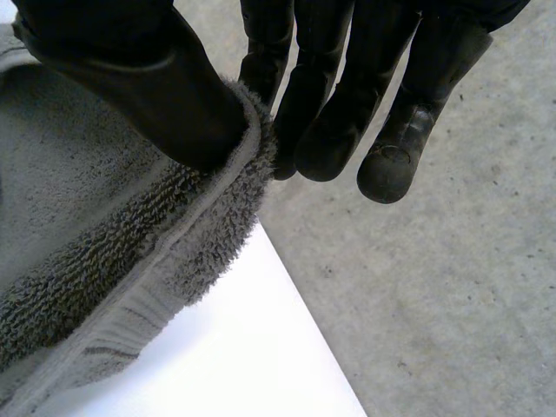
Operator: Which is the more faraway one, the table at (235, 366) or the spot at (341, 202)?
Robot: the spot at (341, 202)
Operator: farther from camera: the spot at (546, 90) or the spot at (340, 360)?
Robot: the spot at (340, 360)
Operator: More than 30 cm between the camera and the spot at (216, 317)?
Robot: yes
